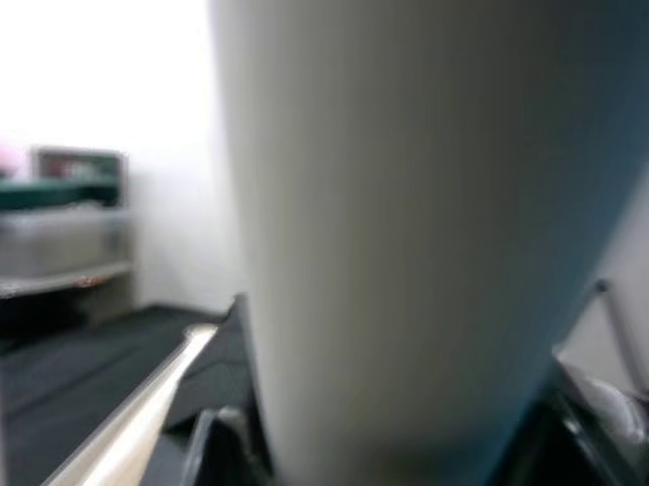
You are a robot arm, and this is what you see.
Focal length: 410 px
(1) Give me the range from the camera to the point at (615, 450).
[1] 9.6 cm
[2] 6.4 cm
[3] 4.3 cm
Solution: 2
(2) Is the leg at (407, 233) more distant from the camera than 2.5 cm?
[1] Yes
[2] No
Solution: 1
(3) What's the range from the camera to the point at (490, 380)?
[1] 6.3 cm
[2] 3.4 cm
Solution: 1
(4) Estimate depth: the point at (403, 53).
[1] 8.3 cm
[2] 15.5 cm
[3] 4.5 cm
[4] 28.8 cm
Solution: 3
